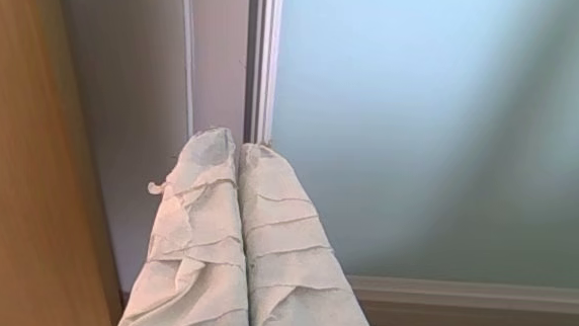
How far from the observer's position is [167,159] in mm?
867

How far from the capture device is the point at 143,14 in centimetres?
70.5

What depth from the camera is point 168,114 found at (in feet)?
2.677

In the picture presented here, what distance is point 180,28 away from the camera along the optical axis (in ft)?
2.385

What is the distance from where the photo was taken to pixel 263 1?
28.25 inches

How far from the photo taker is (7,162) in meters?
0.668
